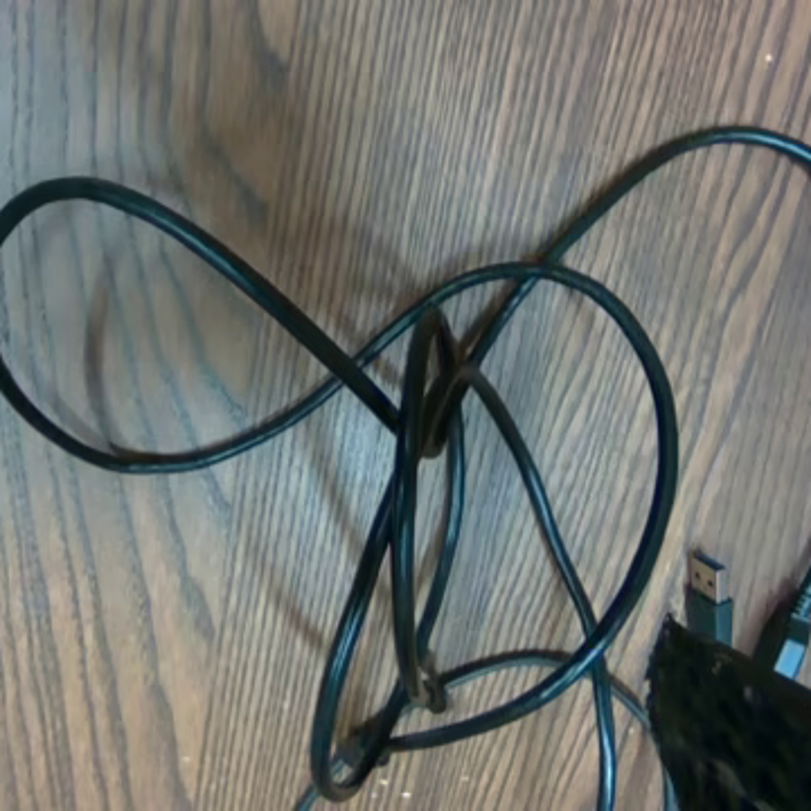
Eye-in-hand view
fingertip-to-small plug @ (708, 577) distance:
22 centimeters
